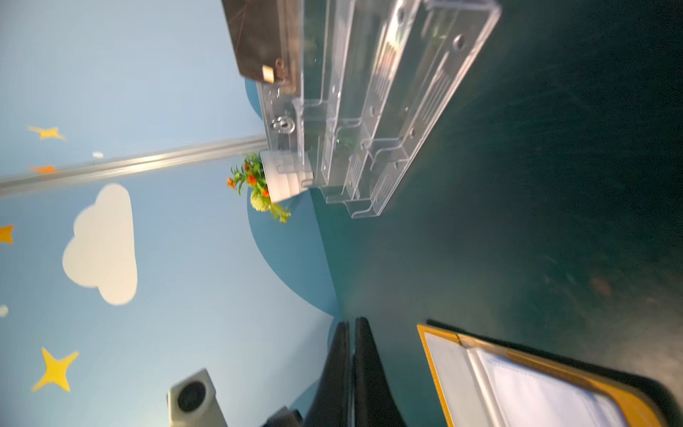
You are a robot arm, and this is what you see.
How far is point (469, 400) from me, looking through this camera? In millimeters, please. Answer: 168 millimeters or so.
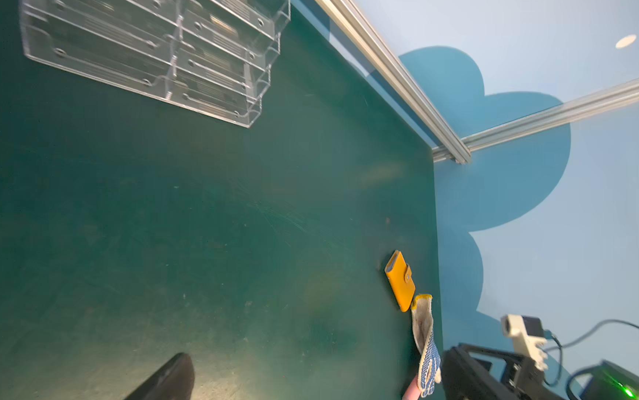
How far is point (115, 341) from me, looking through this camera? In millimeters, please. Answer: 199 millimeters or so.
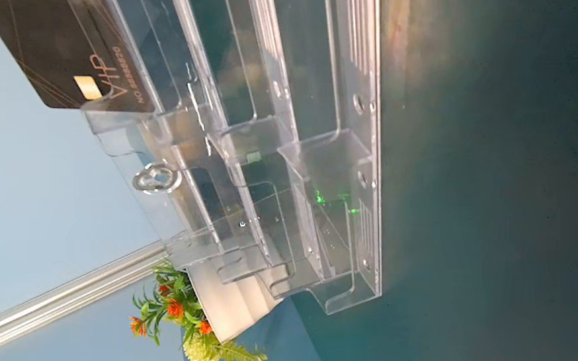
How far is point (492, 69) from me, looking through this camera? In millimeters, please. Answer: 96 millimeters or so.
